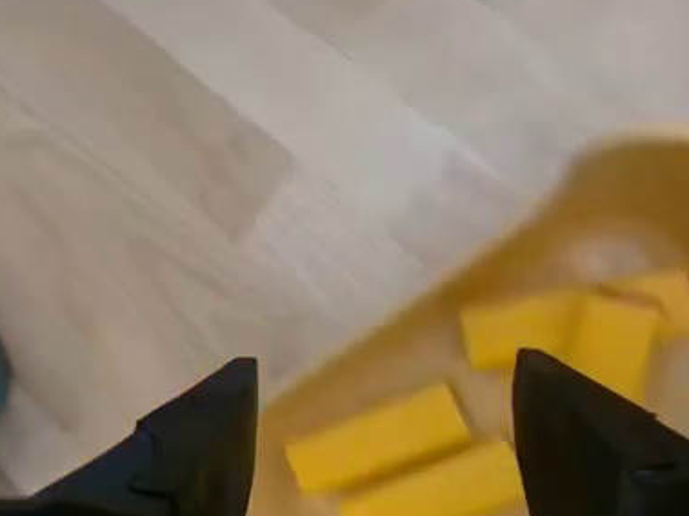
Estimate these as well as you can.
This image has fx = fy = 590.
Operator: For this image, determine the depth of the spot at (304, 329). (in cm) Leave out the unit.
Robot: 25.8
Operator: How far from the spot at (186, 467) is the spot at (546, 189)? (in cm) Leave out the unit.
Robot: 19.7
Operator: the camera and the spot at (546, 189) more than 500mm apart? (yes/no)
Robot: no
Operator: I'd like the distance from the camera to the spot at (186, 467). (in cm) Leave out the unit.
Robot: 6.5
